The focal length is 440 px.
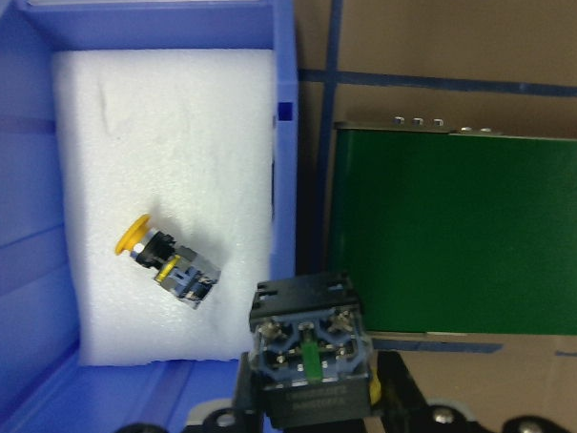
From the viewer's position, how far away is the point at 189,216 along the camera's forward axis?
36.2 cm

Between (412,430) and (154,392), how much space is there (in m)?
0.28

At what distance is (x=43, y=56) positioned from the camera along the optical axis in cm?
33.4

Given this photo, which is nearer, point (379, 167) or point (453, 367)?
point (379, 167)

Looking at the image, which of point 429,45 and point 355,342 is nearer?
point 355,342

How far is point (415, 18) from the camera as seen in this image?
373 mm

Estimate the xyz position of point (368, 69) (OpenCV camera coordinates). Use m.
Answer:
(0.068, -0.125, 0.378)

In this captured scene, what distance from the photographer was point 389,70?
378 millimetres

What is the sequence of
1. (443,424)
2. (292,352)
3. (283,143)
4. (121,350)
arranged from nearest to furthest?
(443,424) → (292,352) → (283,143) → (121,350)

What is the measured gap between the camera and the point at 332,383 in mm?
129

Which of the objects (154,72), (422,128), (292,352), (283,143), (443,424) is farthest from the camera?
(154,72)

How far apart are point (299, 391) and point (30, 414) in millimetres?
274

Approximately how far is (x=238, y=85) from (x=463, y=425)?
297mm

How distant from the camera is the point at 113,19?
314mm

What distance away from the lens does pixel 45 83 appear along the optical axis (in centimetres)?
33.7

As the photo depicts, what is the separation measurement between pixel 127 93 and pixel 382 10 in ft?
0.72

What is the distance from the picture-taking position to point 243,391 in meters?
0.13

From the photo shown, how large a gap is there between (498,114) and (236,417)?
0.37m

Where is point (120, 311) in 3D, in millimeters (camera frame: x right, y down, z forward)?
(-141, 80, 370)

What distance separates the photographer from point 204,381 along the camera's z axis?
0.35 metres

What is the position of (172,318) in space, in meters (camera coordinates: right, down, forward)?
(-0.099, 0.086, 0.373)

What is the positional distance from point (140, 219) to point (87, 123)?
0.09 m

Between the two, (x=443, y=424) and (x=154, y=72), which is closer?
(x=443, y=424)
